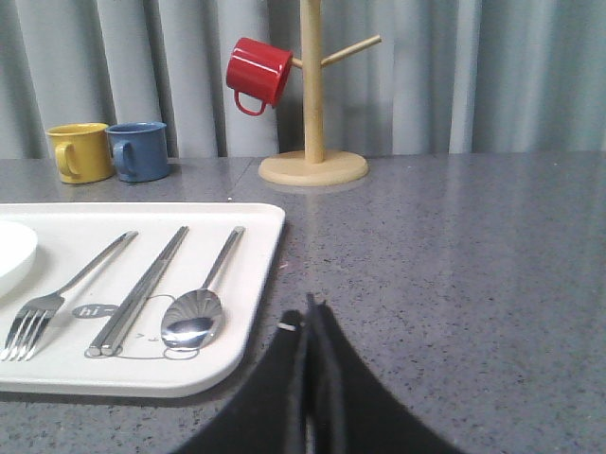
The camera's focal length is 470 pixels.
> Which one is more distant from the lens: the spot at pixel (254, 389) or the spot at pixel (309, 227)? Tell me briefly.
The spot at pixel (309, 227) is further.
> Estimate the distance between the camera and the spot at pixel (191, 111). I need it in cm. Tell me briefly.
It's 71.0 centimetres away.
> Range to the spot at pixel (487, 134) (cm)? Tell me briefly.
It's roughly 70.5 centimetres from the lens.
> Which of the spot at pixel (478, 396) and the spot at pixel (597, 144) is at the greater distance from the camera? Tell me briefly.
Farther: the spot at pixel (597, 144)
> At what distance from the camera does the spot at pixel (193, 326) appear (cm)? Tell me briefly.
That's 28.6 centimetres.
